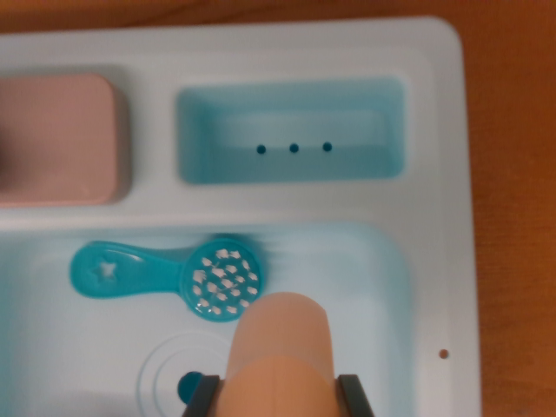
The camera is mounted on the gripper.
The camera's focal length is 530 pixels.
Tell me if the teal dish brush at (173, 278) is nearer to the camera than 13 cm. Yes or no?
No
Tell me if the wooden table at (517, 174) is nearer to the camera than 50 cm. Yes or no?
Yes
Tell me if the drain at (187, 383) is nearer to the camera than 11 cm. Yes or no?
No
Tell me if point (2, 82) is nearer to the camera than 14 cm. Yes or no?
No
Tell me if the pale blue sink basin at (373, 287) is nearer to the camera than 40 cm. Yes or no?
Yes
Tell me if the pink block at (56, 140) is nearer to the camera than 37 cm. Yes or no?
Yes
